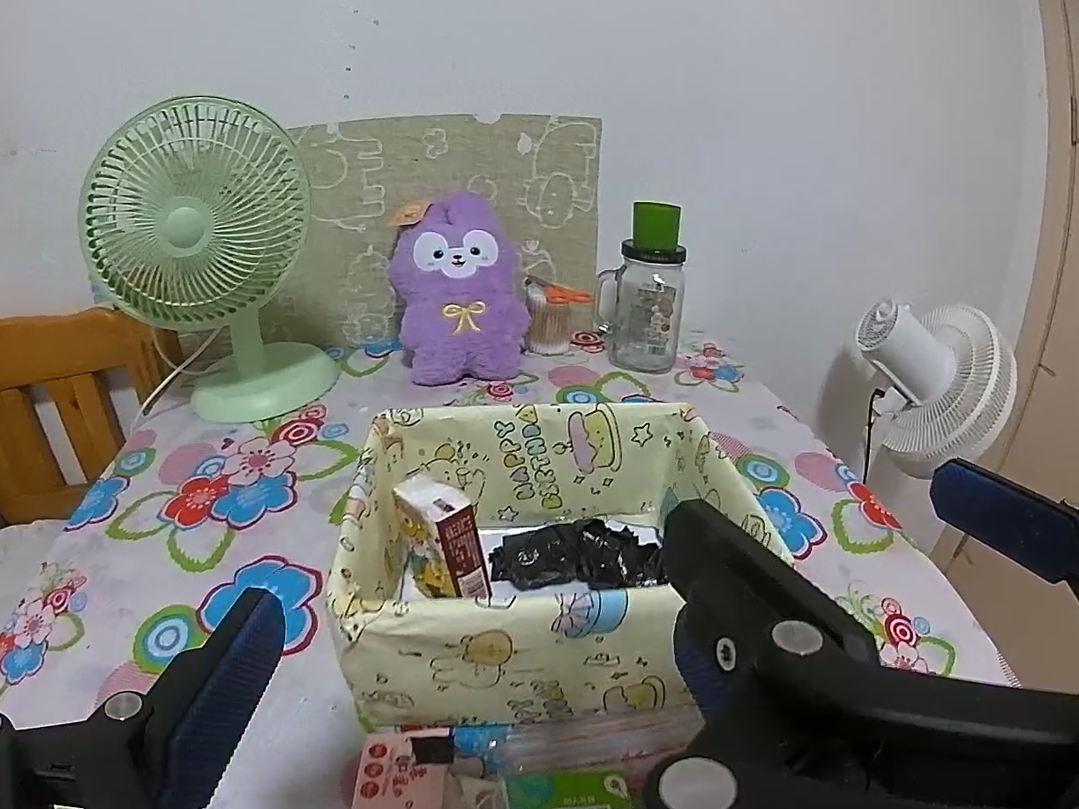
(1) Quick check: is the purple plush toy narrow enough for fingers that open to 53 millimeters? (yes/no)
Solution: no
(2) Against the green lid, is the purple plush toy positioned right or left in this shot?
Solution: left
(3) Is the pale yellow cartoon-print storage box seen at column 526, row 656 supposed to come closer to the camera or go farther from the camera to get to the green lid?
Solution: farther
